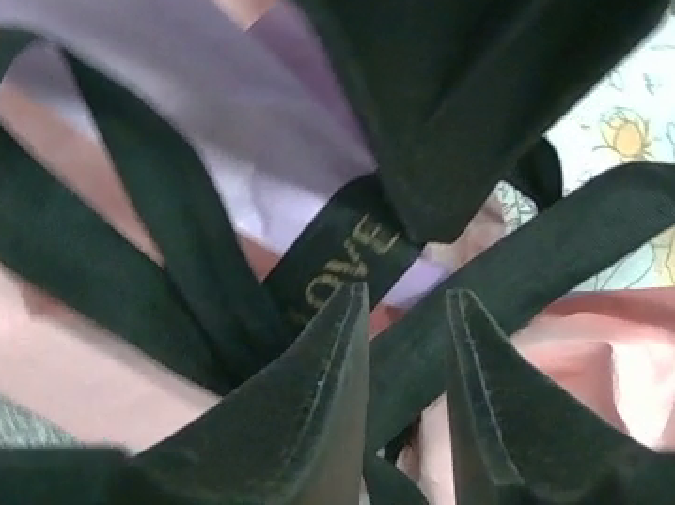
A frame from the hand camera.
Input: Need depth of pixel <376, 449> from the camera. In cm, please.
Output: 19.8 cm
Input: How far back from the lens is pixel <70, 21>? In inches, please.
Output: 7.5 in
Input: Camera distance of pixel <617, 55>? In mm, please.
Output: 140 mm
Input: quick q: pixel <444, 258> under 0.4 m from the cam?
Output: yes
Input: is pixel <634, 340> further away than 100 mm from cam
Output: yes
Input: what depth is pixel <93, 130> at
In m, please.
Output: 0.189 m
